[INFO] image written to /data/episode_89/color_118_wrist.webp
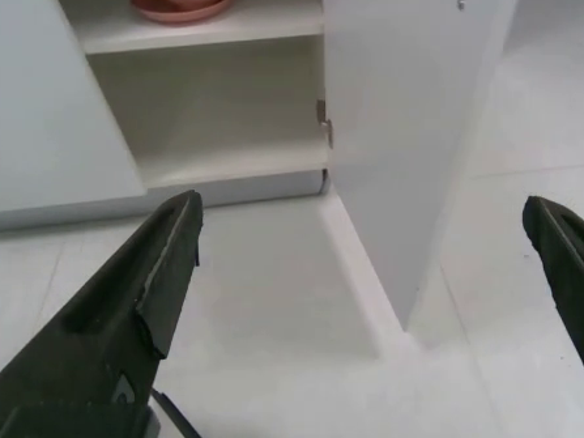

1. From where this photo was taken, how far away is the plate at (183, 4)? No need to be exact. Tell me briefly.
Close to 26 inches.
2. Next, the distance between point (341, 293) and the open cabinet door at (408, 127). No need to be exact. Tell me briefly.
I get 17 inches.
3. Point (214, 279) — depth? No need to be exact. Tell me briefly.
Maybe 33 inches.
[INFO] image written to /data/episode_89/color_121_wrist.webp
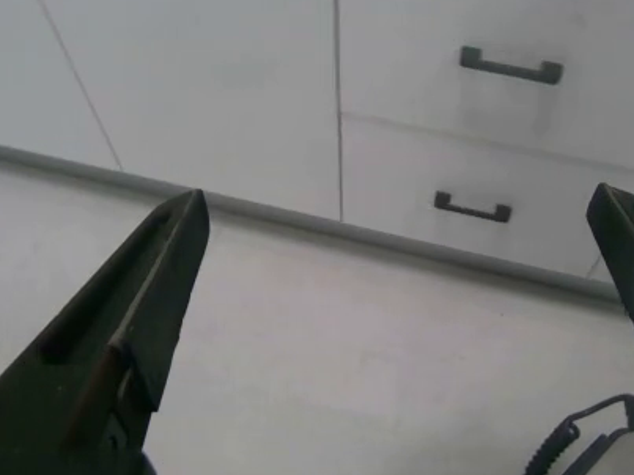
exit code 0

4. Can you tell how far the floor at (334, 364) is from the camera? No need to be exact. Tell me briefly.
30 inches from the camera.
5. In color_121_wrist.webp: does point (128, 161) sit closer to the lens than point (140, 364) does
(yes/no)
no
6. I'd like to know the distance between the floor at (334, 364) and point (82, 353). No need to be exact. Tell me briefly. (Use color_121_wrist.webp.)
Around 27 inches, point to point.
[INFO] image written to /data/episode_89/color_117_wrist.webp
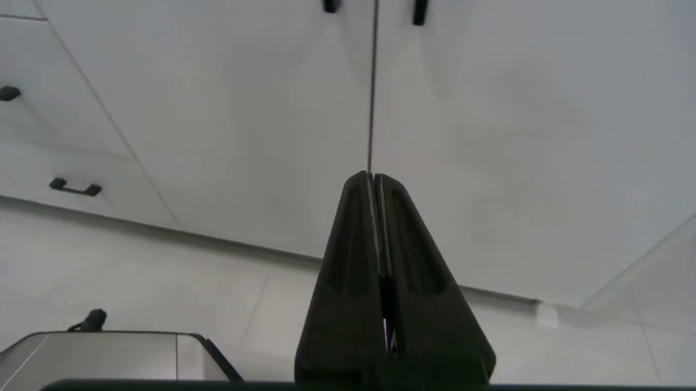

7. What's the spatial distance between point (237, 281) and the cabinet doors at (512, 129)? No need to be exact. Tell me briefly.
Somewhere around 24 inches.
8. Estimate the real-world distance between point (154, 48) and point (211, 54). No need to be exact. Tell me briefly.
Close to 3 inches.
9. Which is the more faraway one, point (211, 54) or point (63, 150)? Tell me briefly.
Farther: point (63, 150)
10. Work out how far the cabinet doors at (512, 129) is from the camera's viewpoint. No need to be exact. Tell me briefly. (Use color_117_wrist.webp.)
I'd estimate 15 inches.
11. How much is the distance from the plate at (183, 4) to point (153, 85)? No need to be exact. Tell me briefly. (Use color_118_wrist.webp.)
Close to 16 inches.
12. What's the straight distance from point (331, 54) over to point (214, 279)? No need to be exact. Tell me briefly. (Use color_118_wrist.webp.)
About 18 inches, straight-line.
